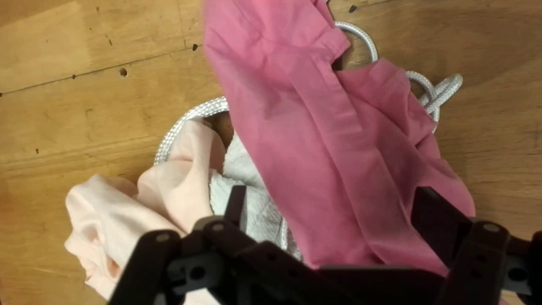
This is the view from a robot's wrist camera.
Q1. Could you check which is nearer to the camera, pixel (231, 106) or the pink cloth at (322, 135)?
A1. pink cloth at (322, 135)

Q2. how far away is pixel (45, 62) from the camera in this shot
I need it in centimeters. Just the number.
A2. 35.9

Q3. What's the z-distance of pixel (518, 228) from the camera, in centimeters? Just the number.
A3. 23.7

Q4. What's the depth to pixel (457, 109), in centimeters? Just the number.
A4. 23.7

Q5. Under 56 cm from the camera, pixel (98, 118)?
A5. yes

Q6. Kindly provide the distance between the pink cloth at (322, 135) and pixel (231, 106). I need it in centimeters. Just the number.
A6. 7.7

